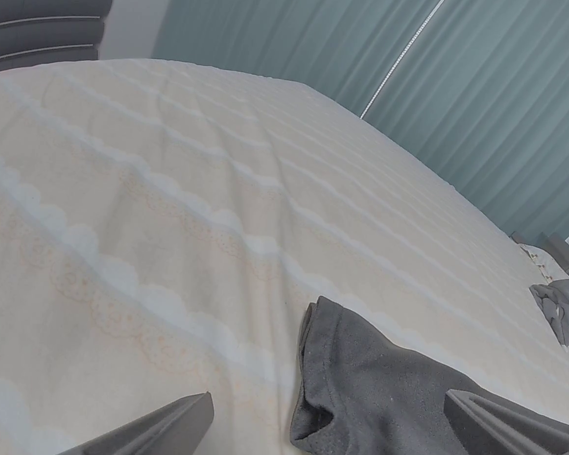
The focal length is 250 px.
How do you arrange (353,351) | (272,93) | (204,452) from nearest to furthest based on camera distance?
(204,452), (353,351), (272,93)

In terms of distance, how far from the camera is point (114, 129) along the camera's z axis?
22.0cm

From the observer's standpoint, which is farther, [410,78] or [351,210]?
[410,78]

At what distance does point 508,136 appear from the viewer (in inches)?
44.28

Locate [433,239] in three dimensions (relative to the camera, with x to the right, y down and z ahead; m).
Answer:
(0.236, 0.012, 0.361)

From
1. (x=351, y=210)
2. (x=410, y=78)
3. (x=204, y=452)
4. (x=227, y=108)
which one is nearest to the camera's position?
(x=204, y=452)

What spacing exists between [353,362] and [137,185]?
0.183 m

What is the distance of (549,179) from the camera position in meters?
1.087

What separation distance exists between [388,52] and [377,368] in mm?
1612

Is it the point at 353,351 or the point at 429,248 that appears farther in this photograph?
the point at 429,248

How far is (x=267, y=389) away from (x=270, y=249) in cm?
9.6

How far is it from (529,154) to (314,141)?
1581 mm

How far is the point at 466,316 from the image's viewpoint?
231 millimetres

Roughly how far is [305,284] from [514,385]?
26.7 cm

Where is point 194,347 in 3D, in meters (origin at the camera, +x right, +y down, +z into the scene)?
(-0.043, 0.054, 0.108)

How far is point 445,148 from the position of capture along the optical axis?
1.300 meters

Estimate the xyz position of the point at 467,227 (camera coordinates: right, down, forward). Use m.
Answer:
(0.479, -0.017, 0.566)

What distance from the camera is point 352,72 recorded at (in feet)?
4.375

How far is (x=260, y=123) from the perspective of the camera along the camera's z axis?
15.18 inches

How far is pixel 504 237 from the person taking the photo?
909 millimetres

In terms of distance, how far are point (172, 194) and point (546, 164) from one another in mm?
1928

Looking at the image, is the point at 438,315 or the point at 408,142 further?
the point at 408,142

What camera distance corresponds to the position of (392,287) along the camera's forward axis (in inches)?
8.39
